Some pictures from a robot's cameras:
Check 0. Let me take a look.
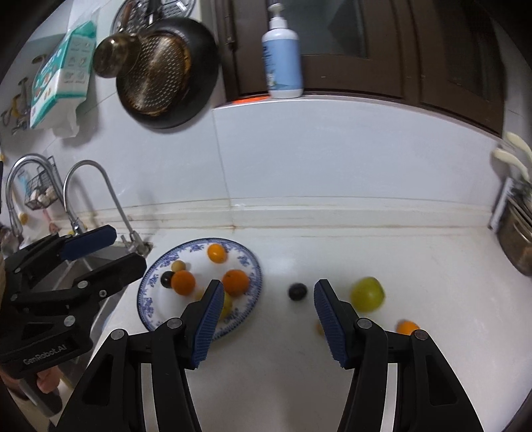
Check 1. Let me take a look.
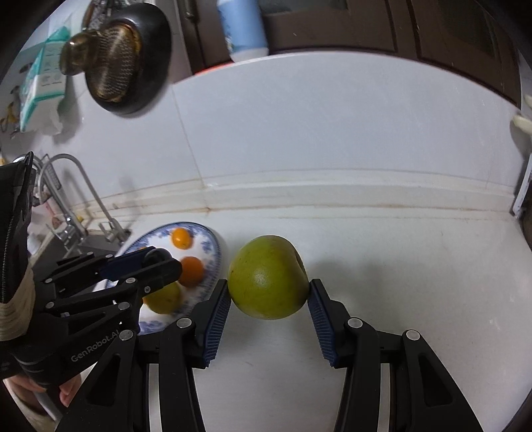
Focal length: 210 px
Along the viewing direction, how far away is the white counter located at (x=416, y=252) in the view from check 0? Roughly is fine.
323 mm.
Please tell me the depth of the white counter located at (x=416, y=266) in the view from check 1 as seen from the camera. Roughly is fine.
218 mm.
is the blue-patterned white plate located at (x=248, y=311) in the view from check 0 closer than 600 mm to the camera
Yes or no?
Yes.
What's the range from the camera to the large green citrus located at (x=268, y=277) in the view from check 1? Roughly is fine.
99 mm.
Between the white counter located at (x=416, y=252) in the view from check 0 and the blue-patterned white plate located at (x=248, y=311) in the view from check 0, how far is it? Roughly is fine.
326 mm.
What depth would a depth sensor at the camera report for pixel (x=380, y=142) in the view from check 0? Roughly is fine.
305 mm.
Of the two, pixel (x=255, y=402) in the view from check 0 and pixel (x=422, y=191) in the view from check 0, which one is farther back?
Pixel (x=422, y=191) in the view from check 0.
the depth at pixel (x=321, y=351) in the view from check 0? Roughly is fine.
219 mm.
